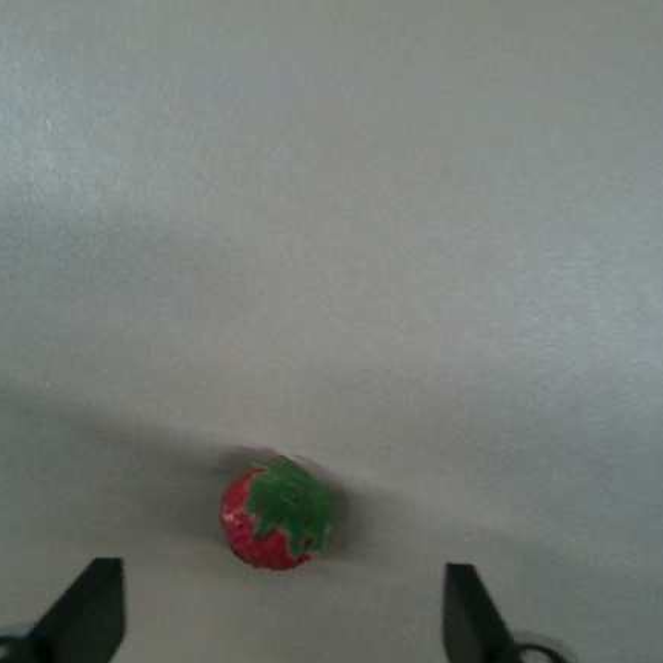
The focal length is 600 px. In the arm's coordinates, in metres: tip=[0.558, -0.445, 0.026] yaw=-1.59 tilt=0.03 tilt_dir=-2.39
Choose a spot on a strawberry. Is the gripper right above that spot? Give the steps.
Strawberry: at (277, 511)
Where the gripper would land: (287, 559)
Error right in the picture ≈ -0.001 m
Error up in the picture ≈ 0.026 m
Picture right, in the arm's axes = (cos(yaw), sin(yaw)) = (cos(-1.59), sin(-1.59)) = (-0.019, -1.000)
Picture up, in the arm's axes = (-sin(yaw), cos(yaw)) = (1.000, -0.019)
Move = error right × picture right + error up × picture up = -0.001 × (-0.019, -1.000) + 0.026 × (1.000, -0.019) = (0.026, 0.001) m
New position = tip + move = (0.558, -0.445) + (0.026, 0.001) = (0.584, -0.444) m
Length of the move = √(0.026² + 0.001²) = 0.026 m
Lined up (within 0.02 m)? 0.026 ≥ 0.02, so no
